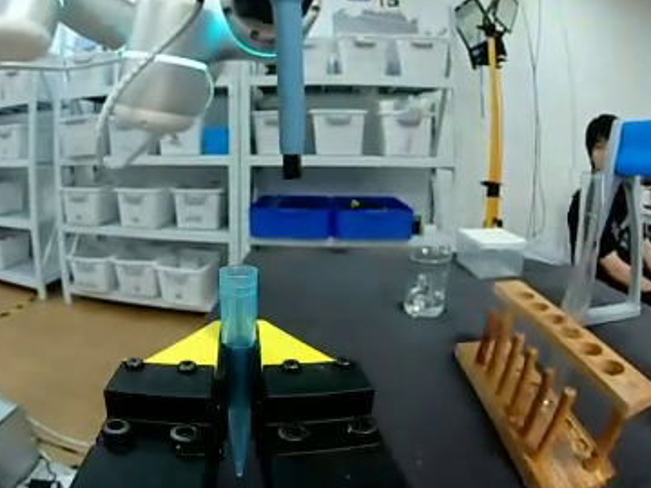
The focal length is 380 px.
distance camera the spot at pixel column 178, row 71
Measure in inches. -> 13.7 in
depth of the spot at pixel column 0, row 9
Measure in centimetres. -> 29.9 cm
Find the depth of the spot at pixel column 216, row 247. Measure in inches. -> 90.7 in
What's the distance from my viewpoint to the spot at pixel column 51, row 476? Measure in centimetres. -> 68.7 cm
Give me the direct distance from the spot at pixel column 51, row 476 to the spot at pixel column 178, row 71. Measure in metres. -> 1.045 m
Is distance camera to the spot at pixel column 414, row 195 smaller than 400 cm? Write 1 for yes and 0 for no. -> 1
